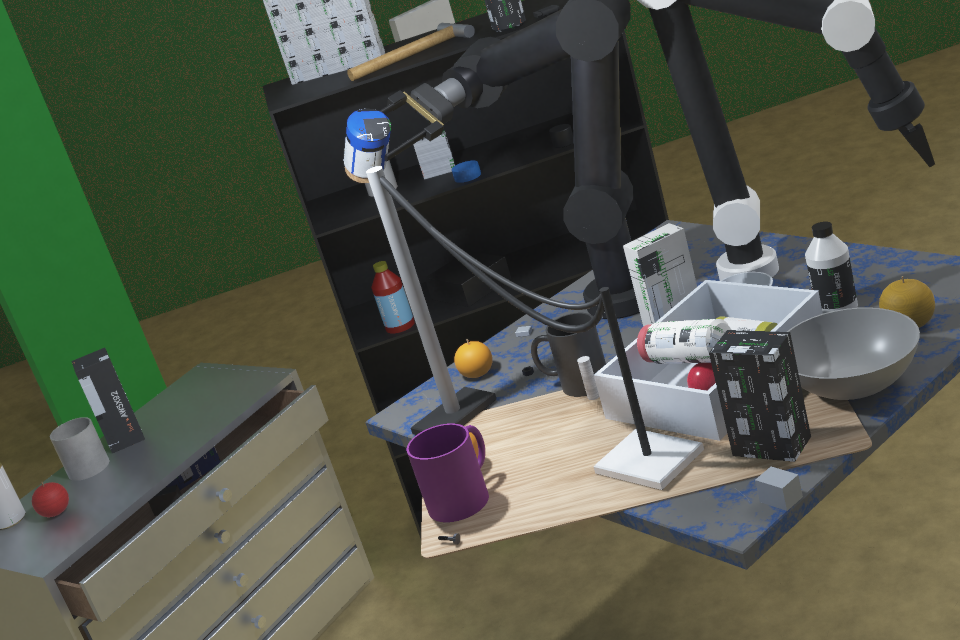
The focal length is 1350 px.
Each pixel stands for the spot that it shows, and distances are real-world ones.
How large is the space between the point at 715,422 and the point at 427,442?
399 mm

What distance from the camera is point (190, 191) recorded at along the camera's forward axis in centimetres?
499.1

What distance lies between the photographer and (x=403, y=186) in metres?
2.966

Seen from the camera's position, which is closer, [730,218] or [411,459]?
[411,459]

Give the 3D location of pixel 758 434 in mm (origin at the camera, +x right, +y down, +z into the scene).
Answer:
(364, 150, 1766)

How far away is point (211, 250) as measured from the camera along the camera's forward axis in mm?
5089

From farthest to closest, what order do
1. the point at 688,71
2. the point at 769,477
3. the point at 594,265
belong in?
the point at 594,265 > the point at 688,71 > the point at 769,477

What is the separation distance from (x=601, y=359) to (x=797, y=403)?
1.259ft

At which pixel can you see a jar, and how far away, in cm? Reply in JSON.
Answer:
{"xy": [680, 340], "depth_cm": 191.9}

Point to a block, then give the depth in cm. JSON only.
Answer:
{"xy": [779, 488], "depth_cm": 166.2}

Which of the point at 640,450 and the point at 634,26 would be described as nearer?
the point at 640,450

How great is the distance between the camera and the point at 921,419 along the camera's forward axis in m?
3.130

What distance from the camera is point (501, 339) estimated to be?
233.0 cm

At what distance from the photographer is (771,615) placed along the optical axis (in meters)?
2.669

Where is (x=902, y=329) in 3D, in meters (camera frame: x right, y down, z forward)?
(0.589, 0.013, 1.886)

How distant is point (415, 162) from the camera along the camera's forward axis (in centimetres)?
307.8

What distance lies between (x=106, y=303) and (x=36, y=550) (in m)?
1.718

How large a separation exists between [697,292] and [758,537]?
22.17 inches

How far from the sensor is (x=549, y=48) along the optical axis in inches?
85.74
